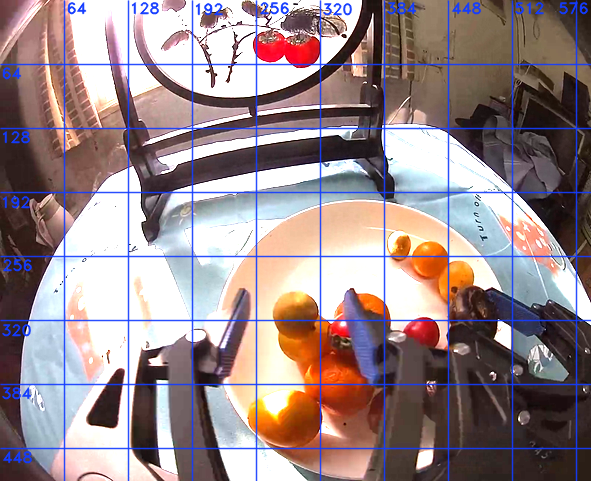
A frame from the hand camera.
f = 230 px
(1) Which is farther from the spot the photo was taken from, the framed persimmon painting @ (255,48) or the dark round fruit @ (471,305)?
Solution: framed persimmon painting
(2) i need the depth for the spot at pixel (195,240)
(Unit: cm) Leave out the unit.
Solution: 24.7
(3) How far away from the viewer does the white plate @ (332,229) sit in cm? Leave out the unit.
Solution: 23.4
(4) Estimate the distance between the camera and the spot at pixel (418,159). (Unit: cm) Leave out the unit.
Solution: 36.3
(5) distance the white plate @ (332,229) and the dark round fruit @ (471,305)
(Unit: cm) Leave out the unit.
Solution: 15.6
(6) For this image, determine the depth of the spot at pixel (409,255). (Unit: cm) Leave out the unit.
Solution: 21.9
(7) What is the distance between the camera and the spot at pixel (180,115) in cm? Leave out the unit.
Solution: 72.2
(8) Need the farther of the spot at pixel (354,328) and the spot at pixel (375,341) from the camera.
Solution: spot at pixel (354,328)
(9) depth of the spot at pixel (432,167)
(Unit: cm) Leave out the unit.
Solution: 33.7
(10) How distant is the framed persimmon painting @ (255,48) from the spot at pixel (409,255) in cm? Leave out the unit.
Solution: 29.5
